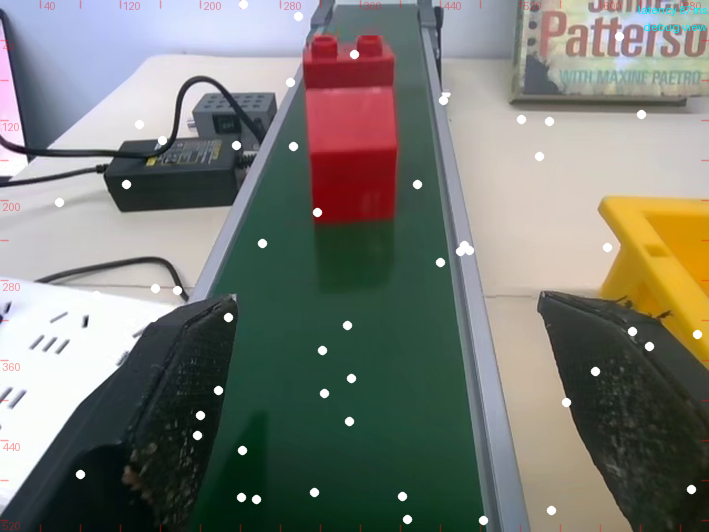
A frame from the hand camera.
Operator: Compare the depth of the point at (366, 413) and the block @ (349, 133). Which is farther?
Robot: block @ (349, 133)
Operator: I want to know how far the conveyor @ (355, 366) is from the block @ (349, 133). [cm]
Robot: 8.3
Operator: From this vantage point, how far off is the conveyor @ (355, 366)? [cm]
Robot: 12.0
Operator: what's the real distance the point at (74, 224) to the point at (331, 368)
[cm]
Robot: 26.9
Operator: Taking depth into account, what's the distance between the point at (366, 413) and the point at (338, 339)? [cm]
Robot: 2.5
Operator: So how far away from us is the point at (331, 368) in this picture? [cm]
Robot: 12.0
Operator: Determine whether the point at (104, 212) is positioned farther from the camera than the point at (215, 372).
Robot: Yes
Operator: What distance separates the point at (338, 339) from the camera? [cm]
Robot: 12.7
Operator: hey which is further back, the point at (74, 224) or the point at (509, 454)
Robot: point at (74, 224)
